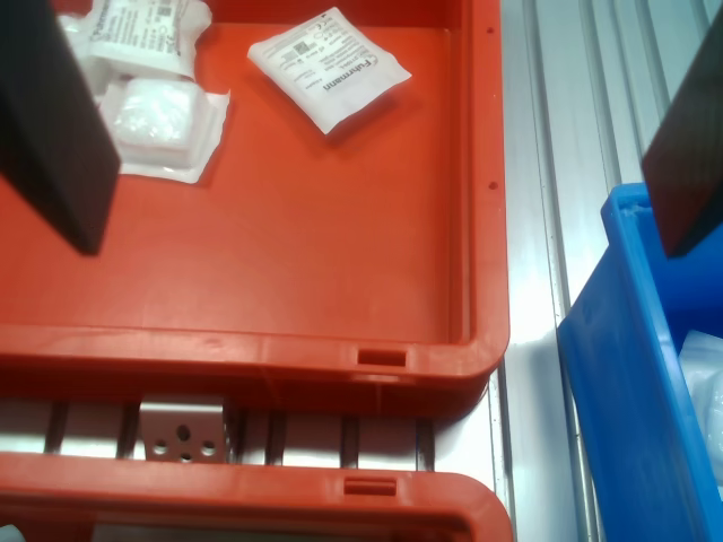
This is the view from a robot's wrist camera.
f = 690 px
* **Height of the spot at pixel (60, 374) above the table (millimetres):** 50
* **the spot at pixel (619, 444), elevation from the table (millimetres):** 48
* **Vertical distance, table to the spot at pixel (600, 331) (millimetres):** 60
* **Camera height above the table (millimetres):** 370
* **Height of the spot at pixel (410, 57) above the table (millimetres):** 0
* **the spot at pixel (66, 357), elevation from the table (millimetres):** 76
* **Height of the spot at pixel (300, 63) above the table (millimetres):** 28
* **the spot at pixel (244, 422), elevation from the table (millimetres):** 0
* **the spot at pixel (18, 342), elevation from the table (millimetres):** 77
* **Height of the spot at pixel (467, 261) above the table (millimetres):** 65
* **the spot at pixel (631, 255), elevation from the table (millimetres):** 122
